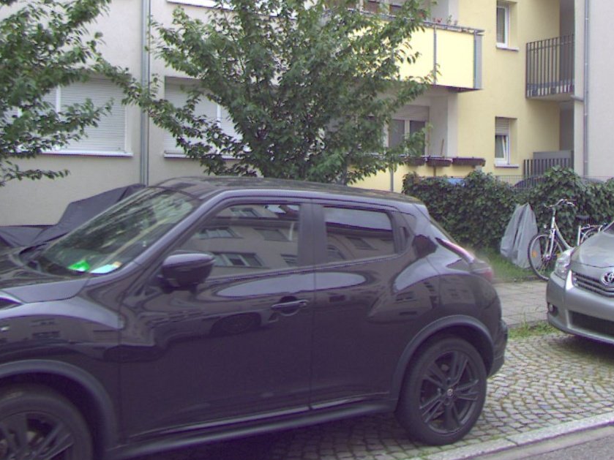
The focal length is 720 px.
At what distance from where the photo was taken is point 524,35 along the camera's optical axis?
1783 centimetres

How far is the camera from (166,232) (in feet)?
12.1

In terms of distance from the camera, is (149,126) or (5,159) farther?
(149,126)

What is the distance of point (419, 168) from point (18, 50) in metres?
8.08

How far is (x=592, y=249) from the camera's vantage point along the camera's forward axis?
6.75 meters

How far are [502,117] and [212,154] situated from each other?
30.9 ft

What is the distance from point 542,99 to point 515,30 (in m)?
1.87

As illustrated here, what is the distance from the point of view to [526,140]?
1813 cm

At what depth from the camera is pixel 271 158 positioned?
1061 cm

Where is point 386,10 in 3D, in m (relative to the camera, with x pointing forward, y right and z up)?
(11.74, 1.31, 3.50)

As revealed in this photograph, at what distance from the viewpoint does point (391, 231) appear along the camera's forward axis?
4456 mm

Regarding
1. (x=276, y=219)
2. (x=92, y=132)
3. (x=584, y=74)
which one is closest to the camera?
(x=276, y=219)

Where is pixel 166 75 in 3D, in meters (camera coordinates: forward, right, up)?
(13.25, -2.64, 2.78)

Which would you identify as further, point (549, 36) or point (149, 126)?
point (549, 36)

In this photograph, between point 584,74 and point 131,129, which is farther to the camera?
point 584,74

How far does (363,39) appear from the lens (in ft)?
38.6

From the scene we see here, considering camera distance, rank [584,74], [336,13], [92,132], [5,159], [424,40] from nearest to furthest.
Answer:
[336,13] < [5,159] < [92,132] < [424,40] < [584,74]

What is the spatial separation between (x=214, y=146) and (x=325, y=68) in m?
3.14

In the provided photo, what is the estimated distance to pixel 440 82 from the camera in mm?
16480

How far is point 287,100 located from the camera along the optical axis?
10.4 metres

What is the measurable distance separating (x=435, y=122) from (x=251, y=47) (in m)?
8.14

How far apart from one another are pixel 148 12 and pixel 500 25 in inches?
367

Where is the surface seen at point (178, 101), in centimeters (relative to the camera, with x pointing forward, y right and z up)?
(1086, -198, 190)
